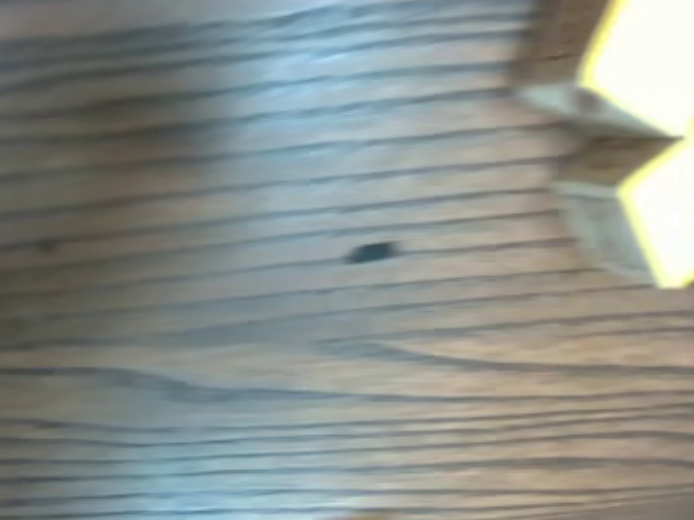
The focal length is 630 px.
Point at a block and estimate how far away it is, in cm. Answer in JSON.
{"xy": [665, 198], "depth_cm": 13.9}
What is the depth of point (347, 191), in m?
0.15
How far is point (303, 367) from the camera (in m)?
0.17
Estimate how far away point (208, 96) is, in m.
0.14
